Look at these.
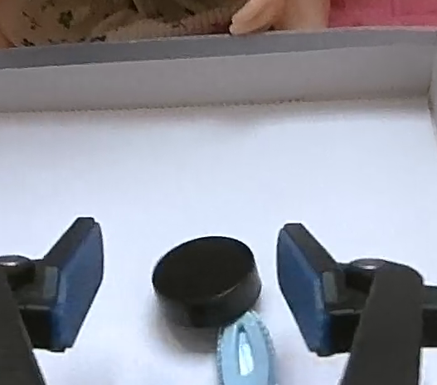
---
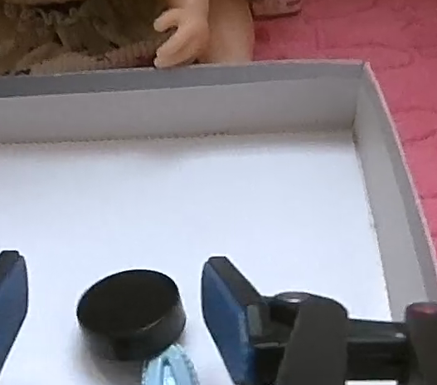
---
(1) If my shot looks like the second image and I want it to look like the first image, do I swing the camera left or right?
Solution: left
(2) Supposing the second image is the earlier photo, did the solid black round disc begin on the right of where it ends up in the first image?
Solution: no
